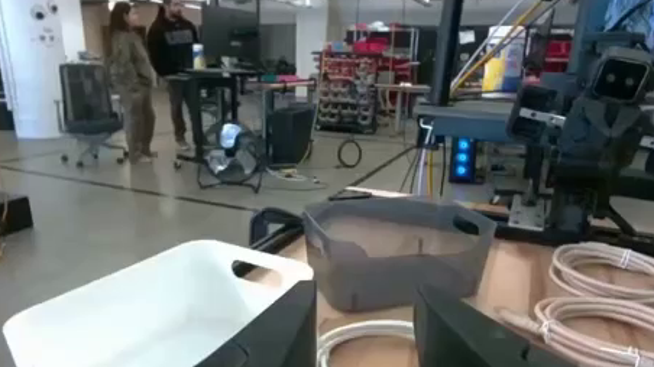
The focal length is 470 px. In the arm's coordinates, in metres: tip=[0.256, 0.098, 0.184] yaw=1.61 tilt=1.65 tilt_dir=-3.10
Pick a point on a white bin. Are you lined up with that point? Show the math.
White bin: at (109, 340)
Going straight down, the gripper lands: below the picture
Gap right in the picture ≈ -0.175 m
Gap up in the picture ≈ 0.224 m
Picture right, in the arm's axes = (cos(yaw), sin(yaw)) = (cos(1.61), sin(1.61)) = (-0.039, 0.999)
Picture up, in the arm's axes = (-sin(yaw), cos(yaw)) = (-0.999, -0.039)
Move = gap right × picture right + gap up × picture up = -0.175 × (-0.039, 0.999) + 0.224 × (-0.999, -0.039) = (-0.217, -0.184) m
Goal = tip + move = (0.256, 0.098) + (-0.217, -0.184) = (0.039, -0.086) m
Distance to move = √((-0.217)² + (-0.184)²) = 0.285 m
Lined up (within 0.02 m)? 0.285 ≥ 0.02, so no
